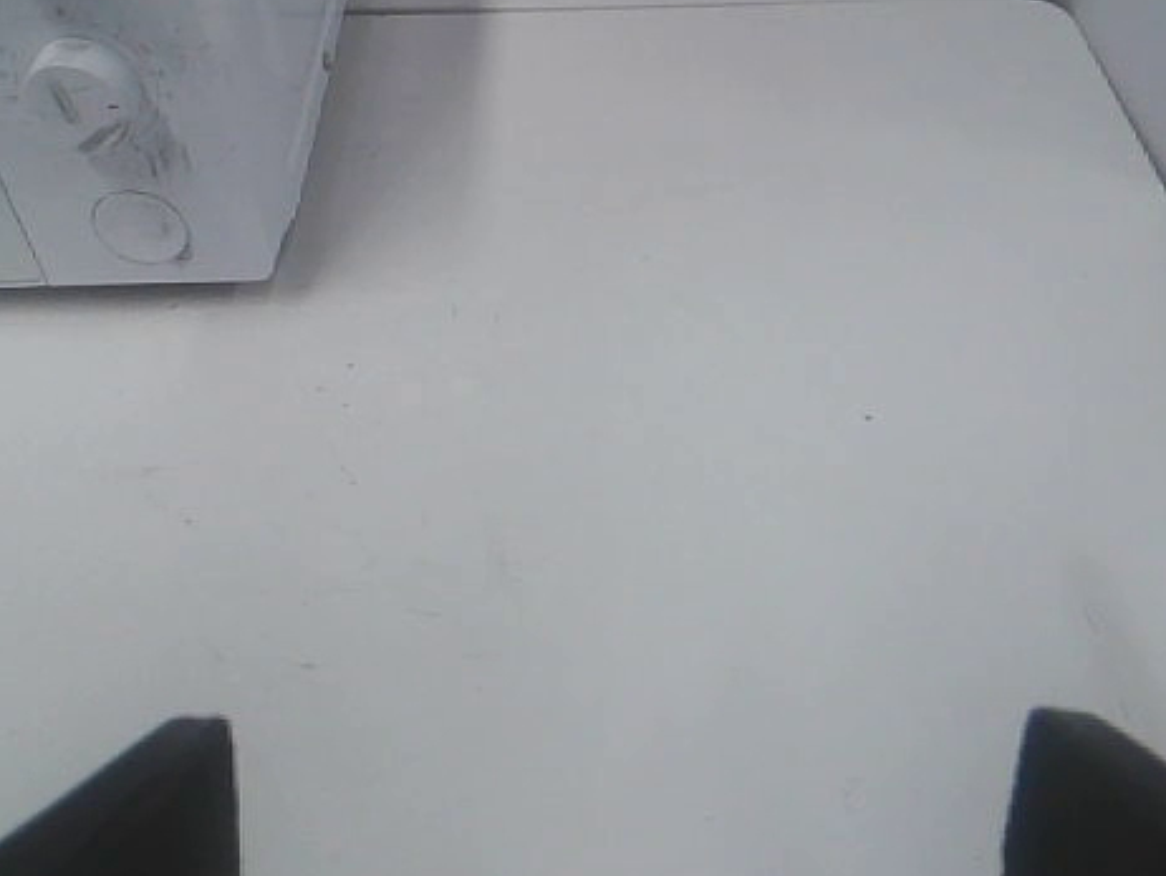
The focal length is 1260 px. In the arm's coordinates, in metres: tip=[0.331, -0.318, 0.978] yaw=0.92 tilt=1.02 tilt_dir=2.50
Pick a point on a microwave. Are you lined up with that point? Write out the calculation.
Microwave: at (64, 102)
Where the gripper would land, going straight down: below the picture
Error right in the picture ≈ -0.189 m
Error up in the picture ≈ 0.322 m
Picture right, in the arm's axes = (cos(yaw), sin(yaw)) = (cos(0.92), sin(0.92)) = (0.606, 0.796)
Picture up, in the arm's axes = (-sin(yaw), cos(yaw)) = (-0.796, 0.606)
Move = error right × picture right + error up × picture up = -0.189 × (0.606, 0.796) + 0.322 × (-0.796, 0.606) = (-0.371, 0.045) m
New position = tip + move = (0.331, -0.318) + (-0.371, 0.045) = (-0.040, -0.273) m
Distance to move = √((-0.371)² + 0.045²) = 0.374 m
Lined up (within 0.02 m)? 0.374 ≥ 0.02, so no
